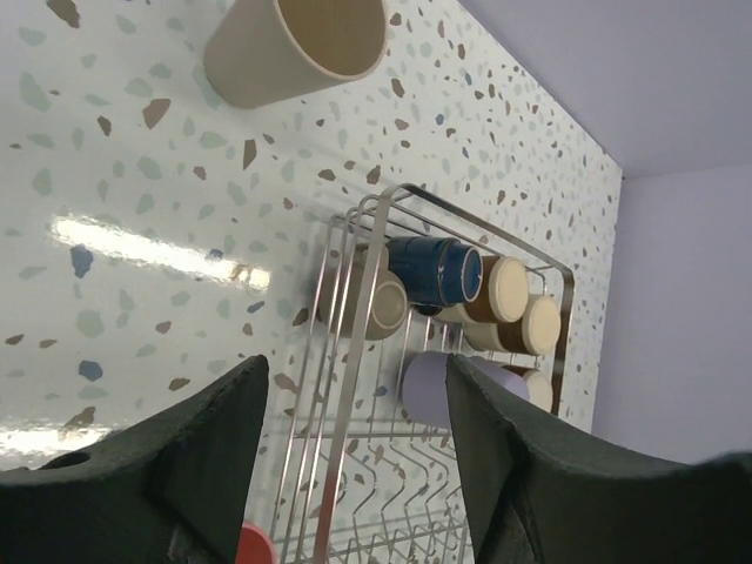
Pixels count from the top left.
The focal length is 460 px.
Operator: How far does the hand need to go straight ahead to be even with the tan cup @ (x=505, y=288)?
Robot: 20.8cm
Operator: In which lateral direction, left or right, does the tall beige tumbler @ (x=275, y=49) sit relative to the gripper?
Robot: left
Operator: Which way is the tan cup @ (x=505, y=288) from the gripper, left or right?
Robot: right
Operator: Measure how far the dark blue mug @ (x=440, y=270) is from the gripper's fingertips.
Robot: 25.4cm
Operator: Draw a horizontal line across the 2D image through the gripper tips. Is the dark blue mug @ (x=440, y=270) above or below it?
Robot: above
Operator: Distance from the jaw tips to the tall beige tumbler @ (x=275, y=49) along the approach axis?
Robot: 20.2cm
